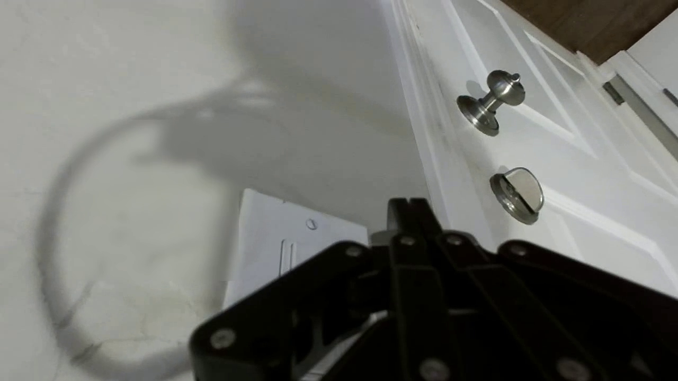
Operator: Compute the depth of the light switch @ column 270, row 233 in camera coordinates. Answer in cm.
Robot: 20.2 cm.
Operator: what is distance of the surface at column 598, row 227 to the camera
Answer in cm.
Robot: 49.7 cm.
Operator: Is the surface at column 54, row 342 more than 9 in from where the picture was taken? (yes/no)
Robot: No.
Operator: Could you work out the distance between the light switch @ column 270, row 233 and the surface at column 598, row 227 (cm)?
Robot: 47.0 cm.
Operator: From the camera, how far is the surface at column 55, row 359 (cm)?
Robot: 12.9 cm.
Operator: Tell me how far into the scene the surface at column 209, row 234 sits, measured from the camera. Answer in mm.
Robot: 186 mm.
